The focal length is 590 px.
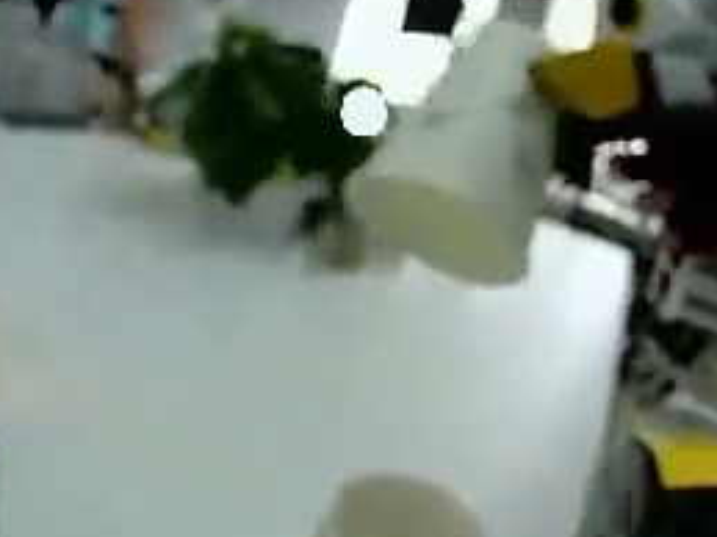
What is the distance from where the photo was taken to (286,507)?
37.0cm

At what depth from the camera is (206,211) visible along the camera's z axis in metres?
0.937

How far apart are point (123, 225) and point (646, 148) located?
676mm

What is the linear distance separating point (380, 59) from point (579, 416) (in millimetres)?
5344

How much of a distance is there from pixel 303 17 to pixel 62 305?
18.404 feet

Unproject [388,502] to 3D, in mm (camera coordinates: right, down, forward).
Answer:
(15, 103, 245)

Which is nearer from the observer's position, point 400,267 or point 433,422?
point 433,422

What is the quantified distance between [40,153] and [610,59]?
1.042m

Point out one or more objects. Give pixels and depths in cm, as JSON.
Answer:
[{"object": "potted plant", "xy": [272, 131], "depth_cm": 78.4}]

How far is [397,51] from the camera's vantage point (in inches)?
214.42

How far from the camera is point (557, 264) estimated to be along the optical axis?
4.391ft

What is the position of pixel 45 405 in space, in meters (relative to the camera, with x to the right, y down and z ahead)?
(-0.220, 0.105, 0.373)

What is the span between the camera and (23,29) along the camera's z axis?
7.613 feet

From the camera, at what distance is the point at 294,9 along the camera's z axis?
552.8 centimetres

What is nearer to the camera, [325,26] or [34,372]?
[34,372]

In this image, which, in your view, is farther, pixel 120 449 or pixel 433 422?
pixel 433 422

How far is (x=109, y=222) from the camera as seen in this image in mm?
759

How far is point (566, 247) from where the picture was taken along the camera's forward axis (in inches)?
61.88
